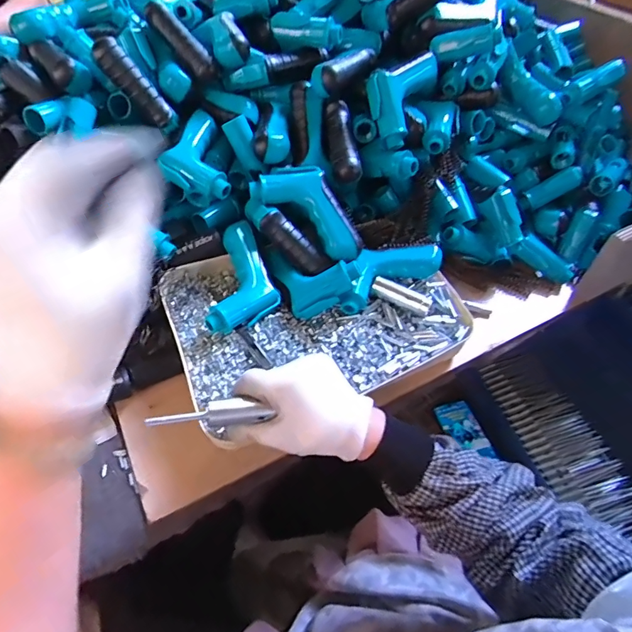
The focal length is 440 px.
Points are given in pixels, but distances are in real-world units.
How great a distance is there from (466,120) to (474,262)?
18.7 cm

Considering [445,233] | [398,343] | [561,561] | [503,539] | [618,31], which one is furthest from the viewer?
[618,31]

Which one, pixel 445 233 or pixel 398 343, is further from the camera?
pixel 445 233

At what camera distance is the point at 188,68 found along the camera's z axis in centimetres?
53.6

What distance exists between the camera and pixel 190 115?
1.803 feet

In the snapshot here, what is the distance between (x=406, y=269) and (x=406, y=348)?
0.10 metres

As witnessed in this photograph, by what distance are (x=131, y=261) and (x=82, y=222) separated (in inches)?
1.04

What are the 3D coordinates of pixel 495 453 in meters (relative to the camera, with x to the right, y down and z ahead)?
(0.318, 0.244, 0.773)

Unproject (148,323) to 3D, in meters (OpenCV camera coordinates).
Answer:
(-0.185, 0.009, 0.485)

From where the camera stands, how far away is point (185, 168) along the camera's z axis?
49.9 cm

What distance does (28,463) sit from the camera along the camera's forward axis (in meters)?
0.21

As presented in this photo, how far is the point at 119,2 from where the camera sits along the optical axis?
1.915ft

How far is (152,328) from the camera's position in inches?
19.17

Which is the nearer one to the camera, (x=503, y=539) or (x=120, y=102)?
(x=503, y=539)

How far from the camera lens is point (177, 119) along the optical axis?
54.0cm

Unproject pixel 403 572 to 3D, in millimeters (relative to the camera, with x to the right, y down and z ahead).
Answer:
(106, 313, 535)

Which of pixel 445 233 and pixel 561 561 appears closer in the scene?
pixel 561 561

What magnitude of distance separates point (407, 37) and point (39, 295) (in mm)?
652

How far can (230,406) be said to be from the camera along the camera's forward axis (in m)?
0.37

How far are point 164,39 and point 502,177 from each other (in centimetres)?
47.2

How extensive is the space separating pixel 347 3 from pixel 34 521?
0.70 meters

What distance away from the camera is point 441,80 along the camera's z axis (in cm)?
60.1

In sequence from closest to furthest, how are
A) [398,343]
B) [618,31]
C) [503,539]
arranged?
[503,539], [398,343], [618,31]
